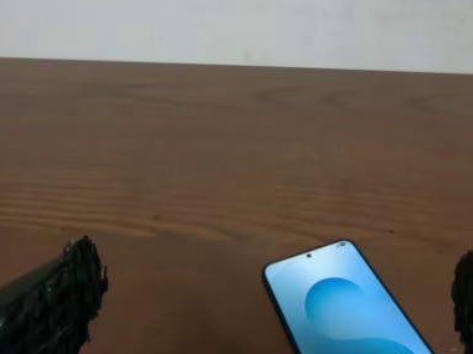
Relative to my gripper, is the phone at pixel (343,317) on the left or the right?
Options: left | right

right

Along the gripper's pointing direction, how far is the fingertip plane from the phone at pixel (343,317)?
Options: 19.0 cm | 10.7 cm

10.7 cm

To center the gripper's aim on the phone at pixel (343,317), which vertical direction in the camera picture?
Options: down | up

down

